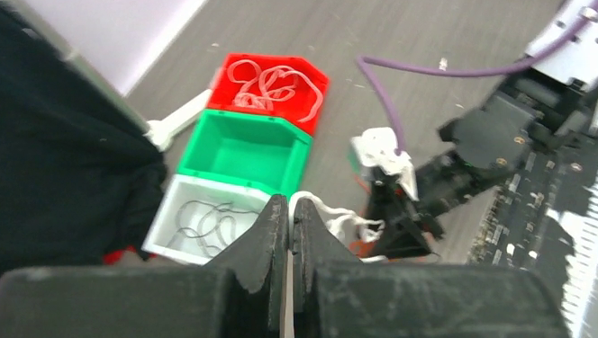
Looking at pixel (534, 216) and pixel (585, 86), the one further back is pixel (534, 216).
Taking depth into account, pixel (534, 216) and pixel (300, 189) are 337 millimetres apart.
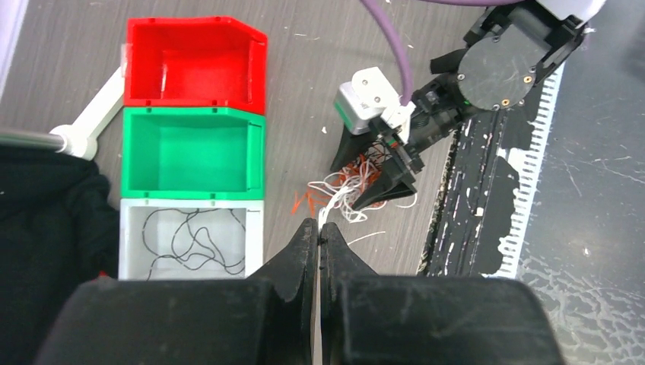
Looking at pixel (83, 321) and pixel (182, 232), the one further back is pixel (182, 232).
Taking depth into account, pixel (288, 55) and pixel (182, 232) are 318 millimetres apart.
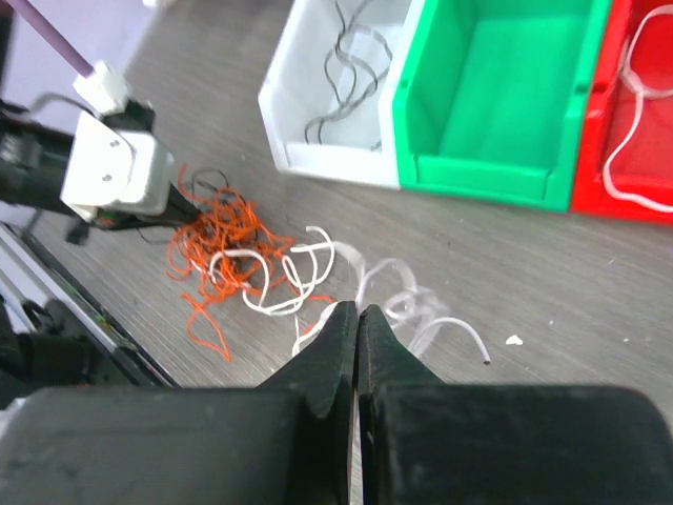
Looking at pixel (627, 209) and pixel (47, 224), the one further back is pixel (47, 224).
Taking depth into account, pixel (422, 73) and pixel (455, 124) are 67 millimetres apart.
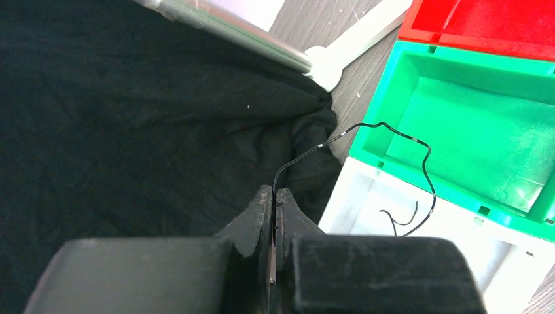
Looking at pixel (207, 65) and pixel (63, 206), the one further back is pixel (207, 65).
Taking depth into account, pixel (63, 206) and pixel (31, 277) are 44 millimetres apart.
